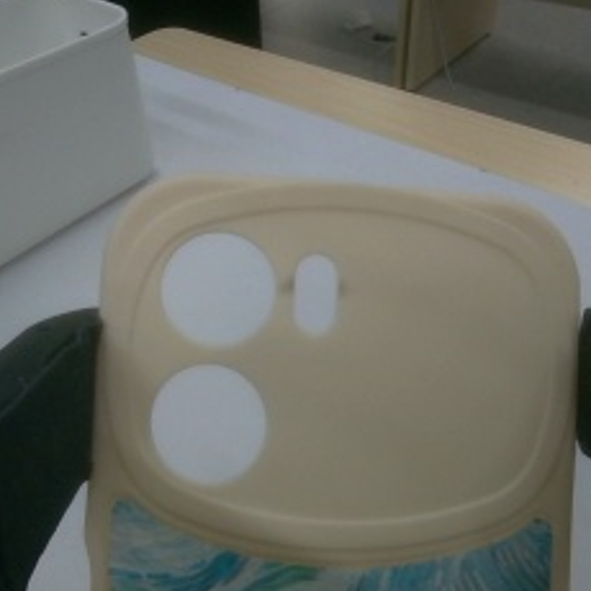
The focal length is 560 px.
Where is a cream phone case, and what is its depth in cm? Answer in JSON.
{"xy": [332, 427], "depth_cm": 8.2}
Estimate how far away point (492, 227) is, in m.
0.081
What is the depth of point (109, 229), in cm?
31.2
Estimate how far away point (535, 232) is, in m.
0.082
